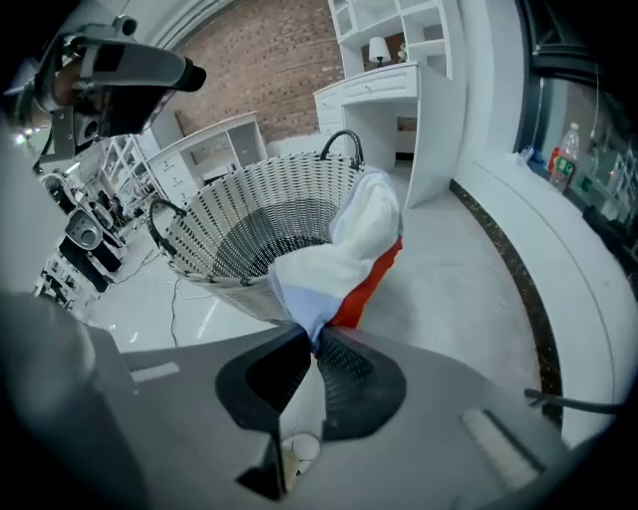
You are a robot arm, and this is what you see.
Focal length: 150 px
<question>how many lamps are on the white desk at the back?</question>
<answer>There is one lamp on it.</answer>
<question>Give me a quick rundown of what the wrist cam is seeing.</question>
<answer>The gripper is holding a cloth with white, red and pale blue areas at the rim of a woven basket on a light floor. White desks and shelving stand behind it against a brick wall. There's a ledge with a plastic bottle on the right, and some robotic equipment on the left.</answer>
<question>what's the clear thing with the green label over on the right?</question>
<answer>It's a plastic drink bottle.</answer>
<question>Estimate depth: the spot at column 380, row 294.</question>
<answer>Looks like 49.5 centimeters.</answer>
